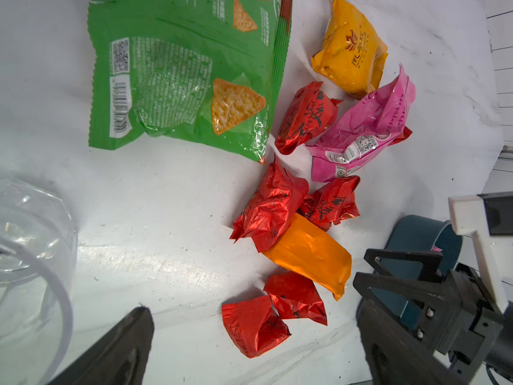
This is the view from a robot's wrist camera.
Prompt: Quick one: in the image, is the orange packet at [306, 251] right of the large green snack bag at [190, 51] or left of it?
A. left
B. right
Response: B

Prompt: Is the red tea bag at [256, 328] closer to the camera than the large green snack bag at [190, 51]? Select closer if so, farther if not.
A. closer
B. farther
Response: B

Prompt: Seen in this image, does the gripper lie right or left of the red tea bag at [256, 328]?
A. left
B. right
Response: A

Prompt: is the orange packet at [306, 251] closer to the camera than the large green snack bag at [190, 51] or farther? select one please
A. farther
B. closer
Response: A

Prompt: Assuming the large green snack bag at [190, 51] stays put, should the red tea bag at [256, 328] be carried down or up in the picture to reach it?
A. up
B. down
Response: A

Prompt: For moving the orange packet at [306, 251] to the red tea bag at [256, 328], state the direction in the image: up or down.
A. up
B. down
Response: B

